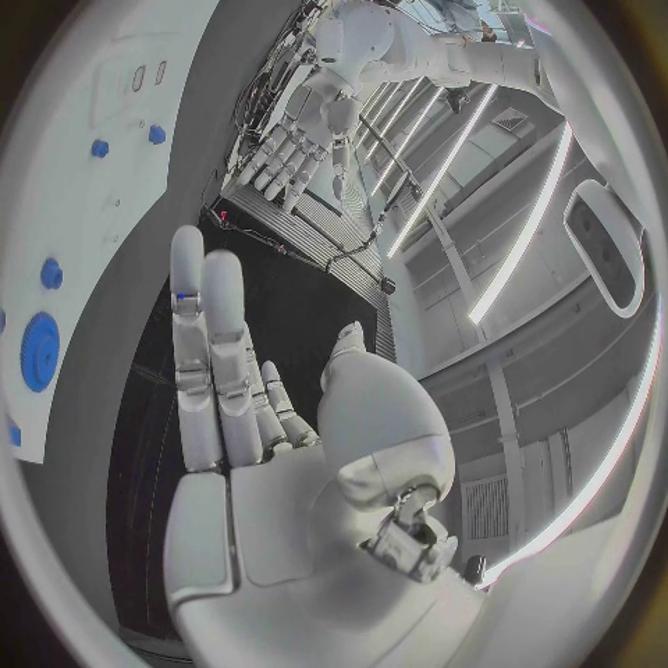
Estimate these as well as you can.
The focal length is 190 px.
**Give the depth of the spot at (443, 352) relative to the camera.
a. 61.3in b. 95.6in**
b

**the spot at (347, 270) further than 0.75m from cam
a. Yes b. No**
a

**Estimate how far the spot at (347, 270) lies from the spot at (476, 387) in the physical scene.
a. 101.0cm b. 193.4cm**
b

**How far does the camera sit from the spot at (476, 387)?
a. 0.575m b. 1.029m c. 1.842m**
c

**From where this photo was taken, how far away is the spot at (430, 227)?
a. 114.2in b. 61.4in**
a

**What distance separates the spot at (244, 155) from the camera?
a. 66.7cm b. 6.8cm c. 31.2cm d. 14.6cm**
a

